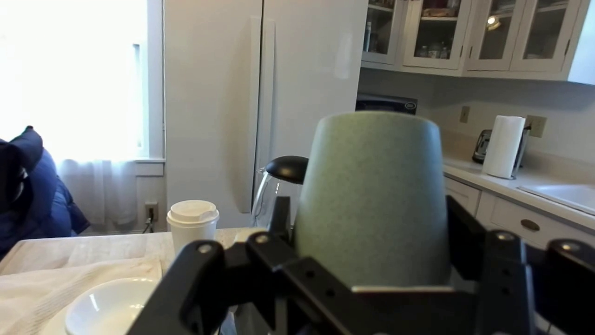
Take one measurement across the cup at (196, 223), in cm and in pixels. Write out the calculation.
True span: about 8.0 cm
Endpoints: (170, 230), (218, 218)
Apparent span = sqrt((218 - 170)^2 + (230 - 218)^2) = 49 px
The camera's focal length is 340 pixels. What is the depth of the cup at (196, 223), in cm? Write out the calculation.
Distance from the camera = focal length * true span / apparent span = 340 * 8.0 / 49 = 55.5 cm
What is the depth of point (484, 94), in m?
1.948
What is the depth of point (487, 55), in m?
1.782
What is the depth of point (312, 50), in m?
1.482
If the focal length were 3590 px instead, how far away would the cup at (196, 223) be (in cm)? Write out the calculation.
Distance from the camera = focal length * true span / apparent span = 3590 * 8.0 / 49 = 586.1 cm
